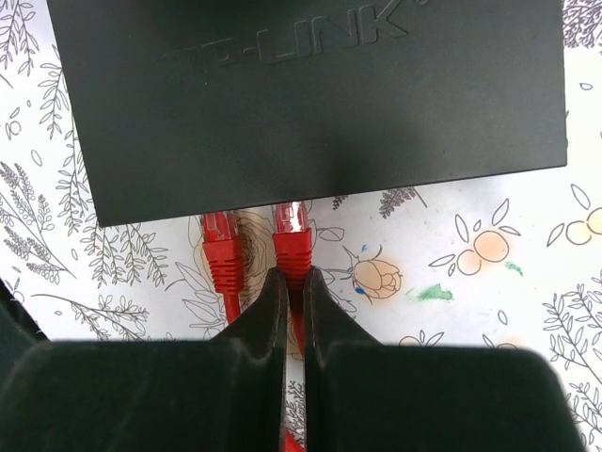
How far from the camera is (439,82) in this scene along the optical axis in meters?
0.11

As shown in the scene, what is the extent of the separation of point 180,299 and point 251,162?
3.17 inches

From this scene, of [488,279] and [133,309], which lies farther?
[133,309]

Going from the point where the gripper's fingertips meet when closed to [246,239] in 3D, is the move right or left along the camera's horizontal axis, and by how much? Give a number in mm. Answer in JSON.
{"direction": "left", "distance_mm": 21}

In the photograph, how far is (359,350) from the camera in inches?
1.35

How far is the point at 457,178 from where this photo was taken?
0.367 ft

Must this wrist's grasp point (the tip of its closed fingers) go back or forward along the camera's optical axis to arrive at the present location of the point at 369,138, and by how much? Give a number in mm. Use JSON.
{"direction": "back", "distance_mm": 36}

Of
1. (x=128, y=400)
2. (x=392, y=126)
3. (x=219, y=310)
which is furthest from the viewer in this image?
(x=219, y=310)

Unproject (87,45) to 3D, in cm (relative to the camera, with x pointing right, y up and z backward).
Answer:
(-7.3, 6.3, -12.4)

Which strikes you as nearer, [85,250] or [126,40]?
[126,40]

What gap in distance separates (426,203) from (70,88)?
0.442 feet

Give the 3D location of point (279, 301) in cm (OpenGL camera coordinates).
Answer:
(-0.6, -2.1, -10.7)

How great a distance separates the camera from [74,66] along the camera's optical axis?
4.97 inches

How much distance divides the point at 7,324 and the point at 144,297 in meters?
0.09

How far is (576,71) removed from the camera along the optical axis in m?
0.12

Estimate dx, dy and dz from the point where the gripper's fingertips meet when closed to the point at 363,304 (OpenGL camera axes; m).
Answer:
(0.027, -0.011, -0.002)

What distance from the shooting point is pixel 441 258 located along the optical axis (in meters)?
0.14

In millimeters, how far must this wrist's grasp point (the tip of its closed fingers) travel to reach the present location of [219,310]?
42

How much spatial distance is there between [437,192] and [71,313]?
0.18m

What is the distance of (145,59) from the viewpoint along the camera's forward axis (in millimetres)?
122

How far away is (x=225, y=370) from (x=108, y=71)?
0.13 meters

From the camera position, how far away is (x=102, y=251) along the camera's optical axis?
0.561ft

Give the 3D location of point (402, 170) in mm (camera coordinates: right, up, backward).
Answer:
(31, 18, -114)

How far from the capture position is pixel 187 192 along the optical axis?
5.08 inches

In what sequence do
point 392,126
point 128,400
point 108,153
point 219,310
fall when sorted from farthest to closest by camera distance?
point 219,310 > point 108,153 > point 392,126 > point 128,400

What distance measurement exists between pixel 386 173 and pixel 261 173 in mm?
40

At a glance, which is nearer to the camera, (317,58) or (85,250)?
(317,58)
